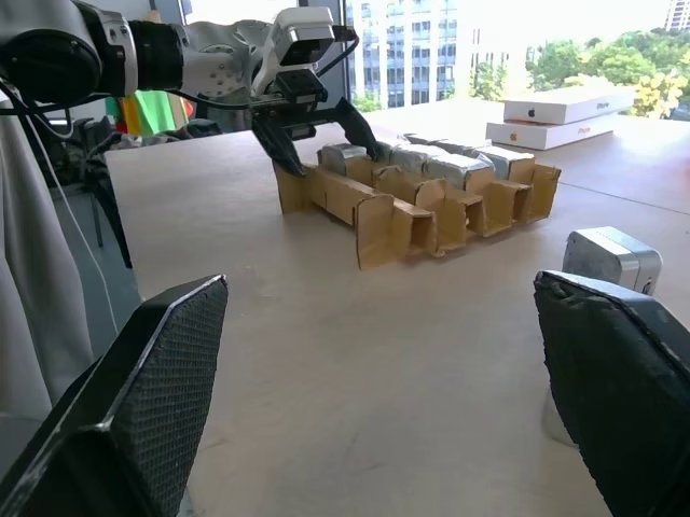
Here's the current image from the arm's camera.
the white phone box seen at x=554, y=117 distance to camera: 53.2 cm.
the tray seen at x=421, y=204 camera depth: 29.7 cm.
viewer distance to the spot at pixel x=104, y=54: 32.5 cm.
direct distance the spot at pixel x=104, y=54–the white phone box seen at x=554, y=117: 49.8 cm.
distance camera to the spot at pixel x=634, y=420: 6.4 cm.
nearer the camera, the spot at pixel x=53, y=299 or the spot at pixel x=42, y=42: The spot at pixel x=42, y=42.
